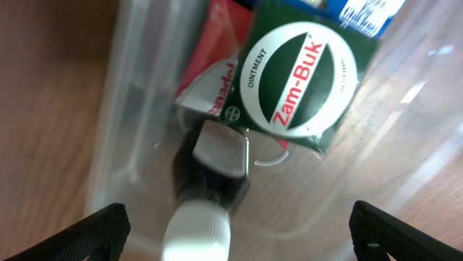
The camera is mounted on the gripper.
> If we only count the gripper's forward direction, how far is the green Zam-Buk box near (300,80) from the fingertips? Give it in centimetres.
4.3 cm from the fingertips.
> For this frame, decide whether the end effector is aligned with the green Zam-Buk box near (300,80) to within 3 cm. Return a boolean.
False
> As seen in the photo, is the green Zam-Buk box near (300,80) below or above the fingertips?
The green Zam-Buk box near (300,80) appears above the fingertips in the photo.
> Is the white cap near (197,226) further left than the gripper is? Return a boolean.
True
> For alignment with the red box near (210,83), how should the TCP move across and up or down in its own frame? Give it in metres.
It's 0.013 m to the left and 0.036 m up in the gripper's frame.
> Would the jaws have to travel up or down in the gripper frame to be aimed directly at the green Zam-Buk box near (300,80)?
It's up in the gripper's frame.
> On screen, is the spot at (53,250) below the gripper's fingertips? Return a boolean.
True.
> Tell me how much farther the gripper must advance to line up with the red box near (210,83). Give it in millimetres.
69 mm forward.
